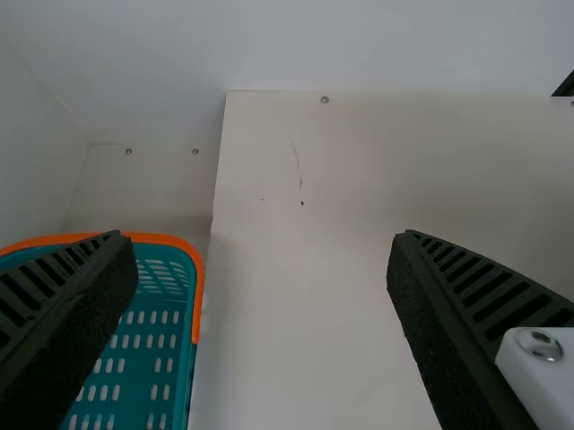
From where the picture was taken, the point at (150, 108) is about sixty-four centimetres away.
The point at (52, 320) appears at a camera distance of seven centimetres.
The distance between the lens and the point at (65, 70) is fifty-six centimetres.
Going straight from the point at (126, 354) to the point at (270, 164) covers thirty-five centimetres.
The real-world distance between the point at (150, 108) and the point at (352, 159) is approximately thirty-eight centimetres.
